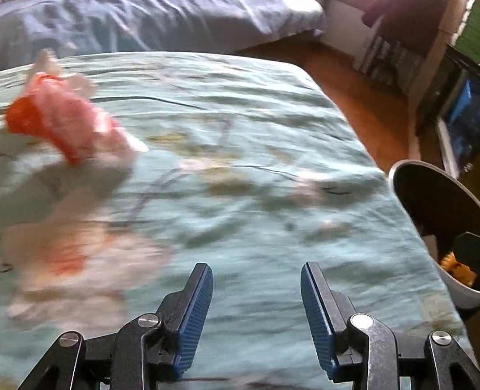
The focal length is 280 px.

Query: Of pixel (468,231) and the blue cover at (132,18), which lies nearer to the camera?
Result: The nearer one is pixel (468,231).
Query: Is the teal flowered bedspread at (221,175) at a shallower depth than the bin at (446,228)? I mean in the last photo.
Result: Yes
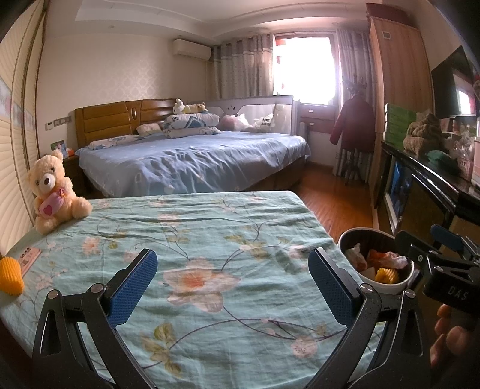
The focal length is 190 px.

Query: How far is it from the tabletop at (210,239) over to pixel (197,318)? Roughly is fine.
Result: 17 centimeters
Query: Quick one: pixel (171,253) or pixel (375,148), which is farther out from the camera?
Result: Pixel (375,148), by depth.
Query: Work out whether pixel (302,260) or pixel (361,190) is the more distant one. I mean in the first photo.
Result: Pixel (361,190), I'd say.
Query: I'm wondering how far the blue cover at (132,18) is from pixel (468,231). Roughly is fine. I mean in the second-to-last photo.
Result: ~72 centimeters
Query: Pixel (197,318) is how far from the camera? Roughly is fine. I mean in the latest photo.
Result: The camera is 19 centimeters from pixel (197,318).
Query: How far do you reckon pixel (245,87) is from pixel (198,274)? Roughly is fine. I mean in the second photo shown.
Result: Estimated: 321 centimeters.
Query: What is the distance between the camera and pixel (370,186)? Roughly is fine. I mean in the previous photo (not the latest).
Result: Around 22 centimeters.
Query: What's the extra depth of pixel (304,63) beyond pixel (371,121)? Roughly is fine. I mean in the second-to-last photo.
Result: My estimate is 31 centimeters.
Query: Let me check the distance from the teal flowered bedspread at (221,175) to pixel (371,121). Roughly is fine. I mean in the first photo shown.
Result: I'd say 153 centimeters.
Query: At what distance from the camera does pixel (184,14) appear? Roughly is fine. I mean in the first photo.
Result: It's 58 centimeters away.
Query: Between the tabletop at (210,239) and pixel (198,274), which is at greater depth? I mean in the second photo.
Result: The tabletop at (210,239), it's more distant.
